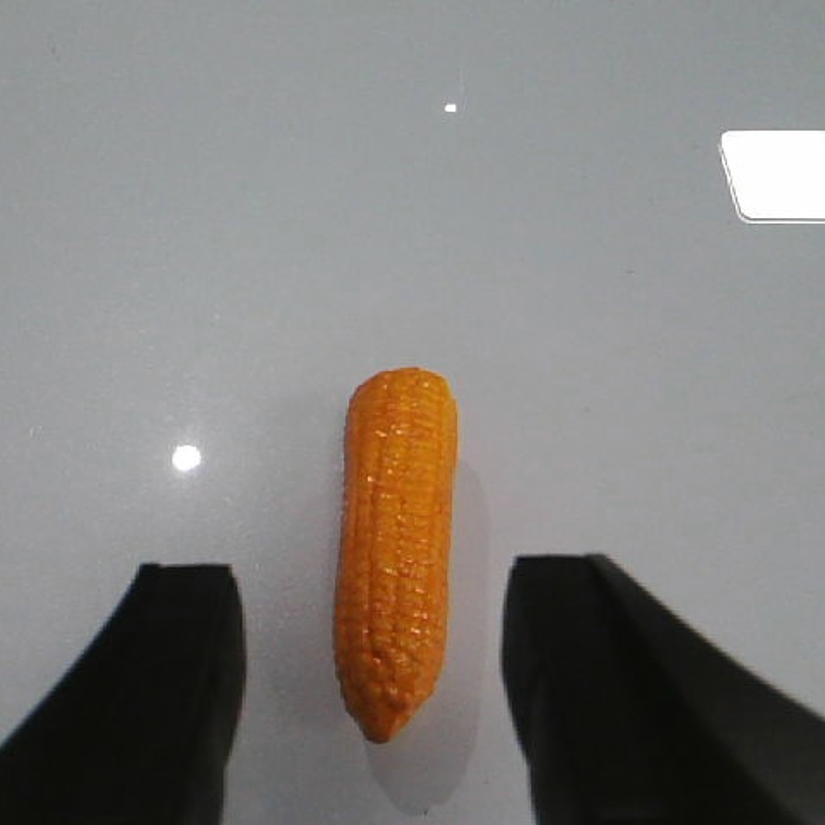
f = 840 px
gripper aperture needed for the corn? A rough figure will do. Spell it out.
Answer:
thirty-seven millimetres
What is the real-world size of the corn at its longest? A rough figure will do. Spell it out.
Answer:
one hundred thirty-six millimetres
What's the z-distance of the corn from the camera? A rough figure will do. Spell it out.
Answer:
three hundred eleven millimetres
